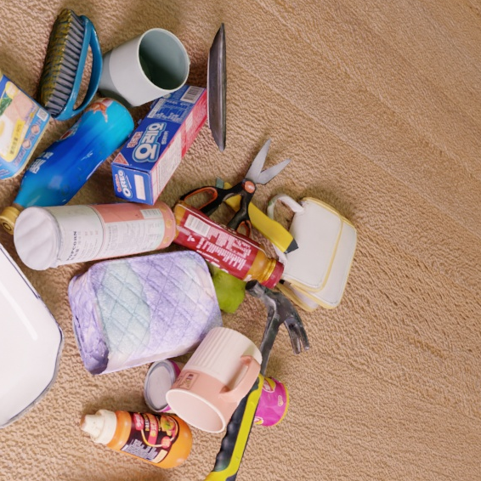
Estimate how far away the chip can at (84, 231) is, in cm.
94.5
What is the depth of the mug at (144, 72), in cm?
102.4
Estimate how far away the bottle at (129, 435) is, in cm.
98.3
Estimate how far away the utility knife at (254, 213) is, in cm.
117.8
